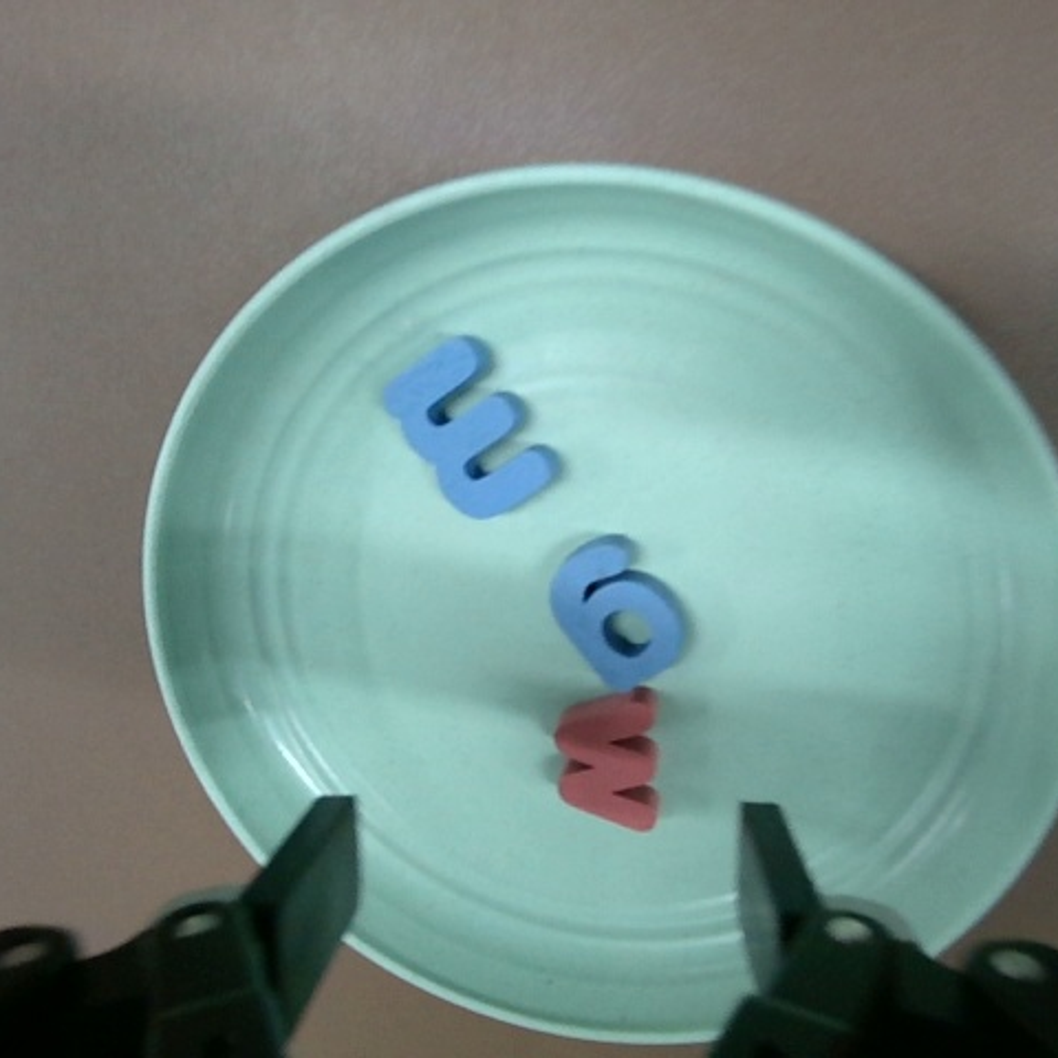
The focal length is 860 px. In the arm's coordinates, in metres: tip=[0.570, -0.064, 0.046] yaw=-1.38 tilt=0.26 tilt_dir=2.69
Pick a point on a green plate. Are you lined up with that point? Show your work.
Green plate: at (882, 397)
Where the gripper would land: (587, 744)
Gap right in the image ≈ 0.062 m
Gap up in the image ≈ 0.084 m
Image right, in the arm's axes = (cos(yaw), sin(yaw)) = (cos(-1.38), sin(-1.38)) = (0.190, -0.982)
Image up, in the arm's axes = (-sin(yaw), cos(yaw)) = (0.982, 0.190)
Move = gap right * image right + gap up * image up = 0.062 * (0.190, -0.982) + 0.084 * (0.982, 0.190) = (0.094, -0.045) m
Goal = tip + move = (0.570, -0.064) + (0.094, -0.045) = (0.664, -0.109) m
Length of the move = sqrt(0.094^2 + (-0.045)^2) = 0.104 m
Lined up (within 0.02 m)? 0.104 >= 0.02, so no
